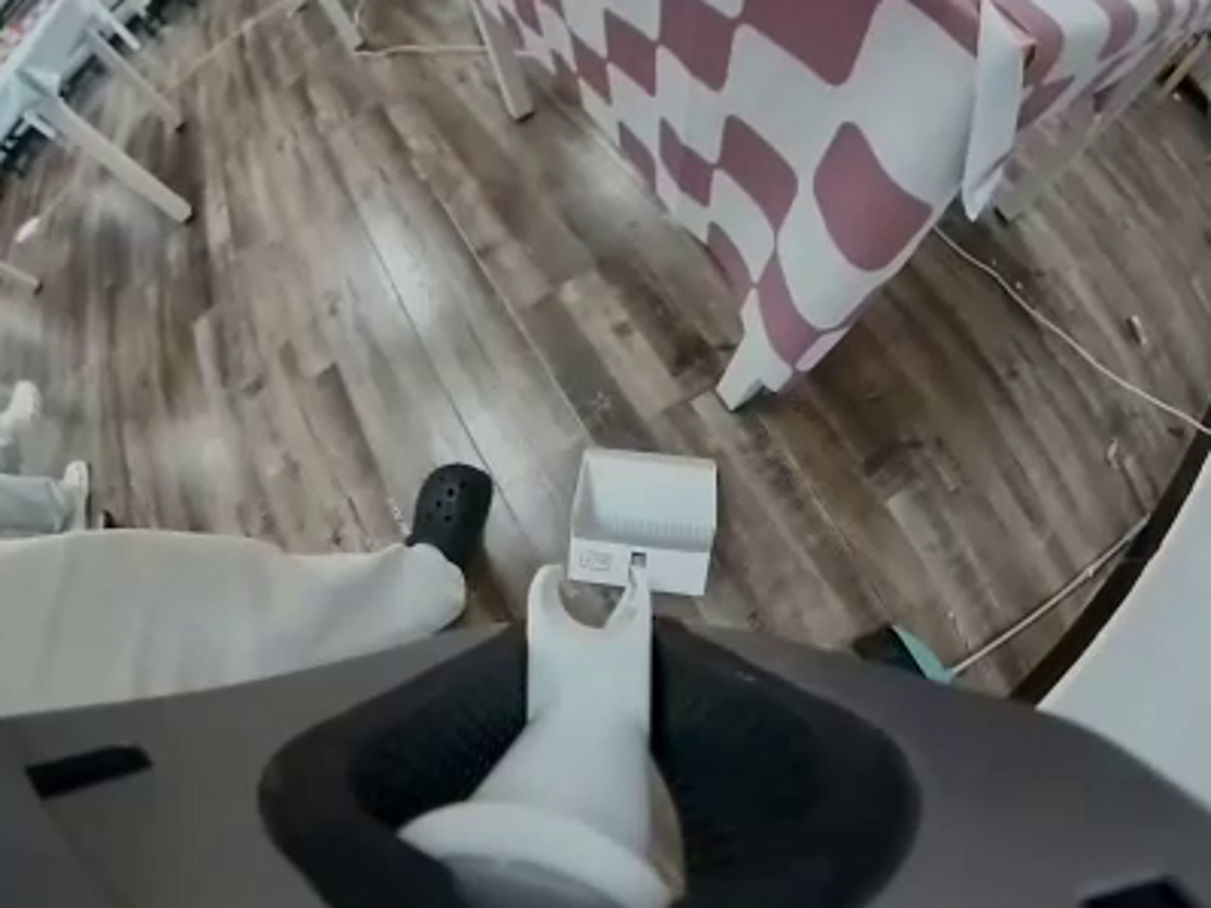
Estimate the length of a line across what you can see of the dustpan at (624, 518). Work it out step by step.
Physical span ≈ 24.8 cm
Edge pixels: (570, 512), (715, 530)
Span in the image = √((715 - 570)² + (530 - 512)²) = 146 px
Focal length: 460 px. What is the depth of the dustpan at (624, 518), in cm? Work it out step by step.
Distance from the camera = focal length × physical span / span in the image = 460 × 24.8 / 146 = 78.1 cm
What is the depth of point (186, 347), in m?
1.030
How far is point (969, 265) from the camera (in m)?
0.839
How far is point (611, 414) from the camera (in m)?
0.849
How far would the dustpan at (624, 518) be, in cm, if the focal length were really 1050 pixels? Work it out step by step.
Distance from the camera = focal length × physical span / span in the image = 1050 × 24.8 / 146 = 178.4 cm
